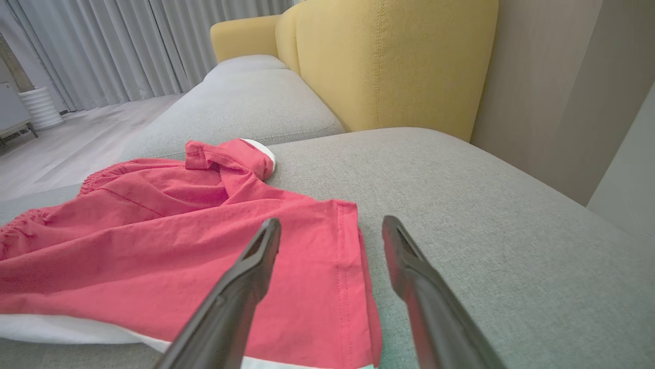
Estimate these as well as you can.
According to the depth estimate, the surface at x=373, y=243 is 218 millimetres from the camera.
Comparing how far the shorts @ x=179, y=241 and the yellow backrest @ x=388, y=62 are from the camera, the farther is the yellow backrest.
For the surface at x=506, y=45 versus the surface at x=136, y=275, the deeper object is the surface at x=506, y=45.
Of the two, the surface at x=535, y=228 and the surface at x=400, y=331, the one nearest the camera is the surface at x=400, y=331.
